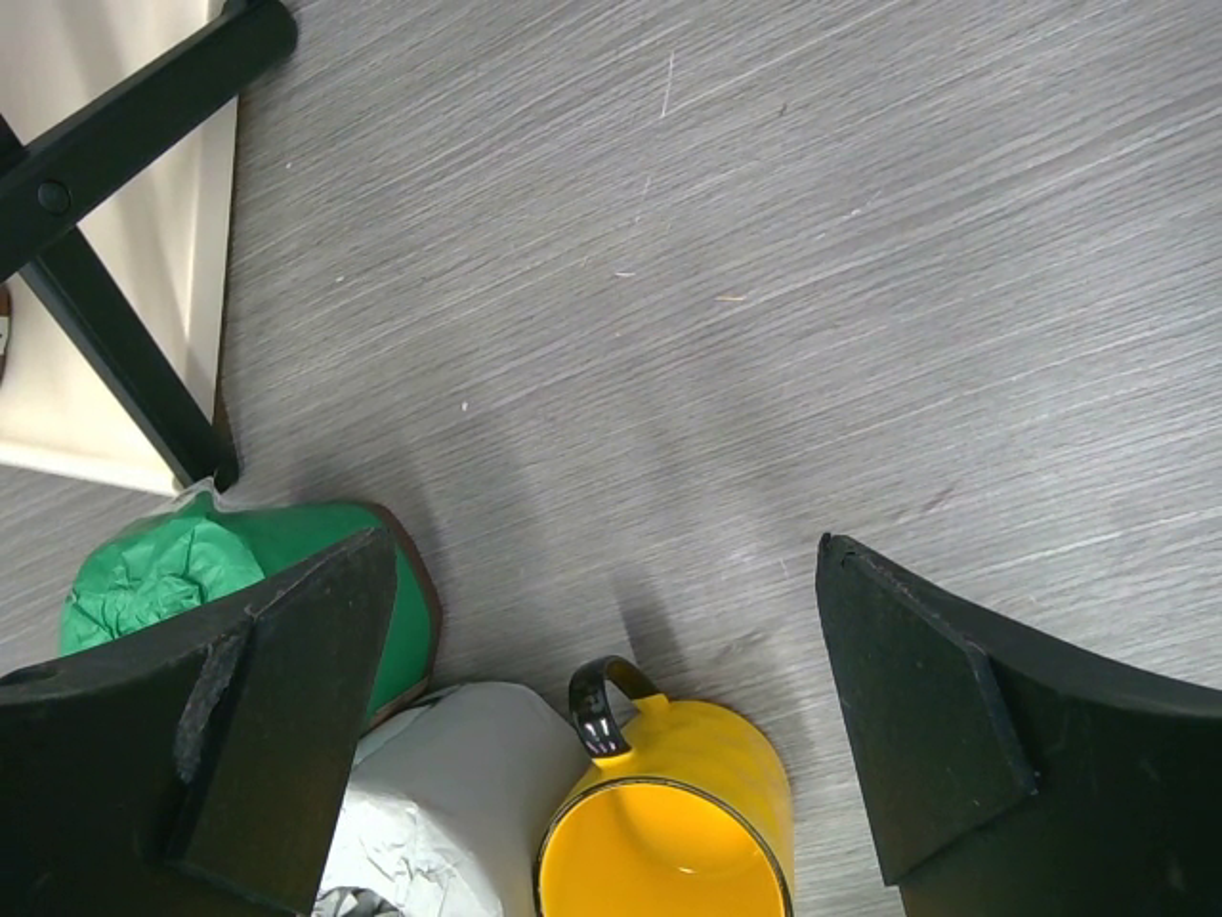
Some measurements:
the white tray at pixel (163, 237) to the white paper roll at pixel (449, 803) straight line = 29.3cm
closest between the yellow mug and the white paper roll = the white paper roll
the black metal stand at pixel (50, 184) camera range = 25.9cm
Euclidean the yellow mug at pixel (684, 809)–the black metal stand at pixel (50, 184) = 33.2cm
